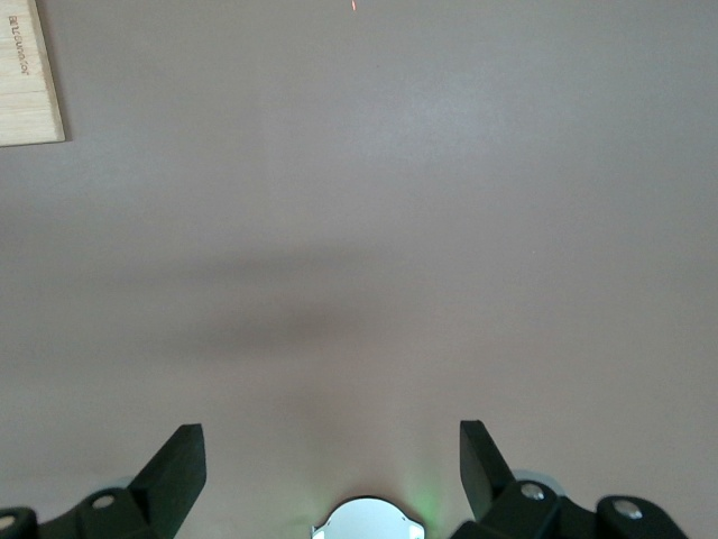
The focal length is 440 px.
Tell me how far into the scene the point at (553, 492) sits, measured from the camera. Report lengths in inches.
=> Around 4.1 inches
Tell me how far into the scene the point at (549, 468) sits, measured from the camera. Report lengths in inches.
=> Around 27.5 inches
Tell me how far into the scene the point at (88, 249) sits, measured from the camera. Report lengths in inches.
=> Around 25.0 inches
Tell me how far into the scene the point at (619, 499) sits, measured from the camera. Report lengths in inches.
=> Around 4.0 inches
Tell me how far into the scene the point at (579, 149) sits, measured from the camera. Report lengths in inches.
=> Around 23.3 inches
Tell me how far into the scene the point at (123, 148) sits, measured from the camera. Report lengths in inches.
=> Around 23.8 inches
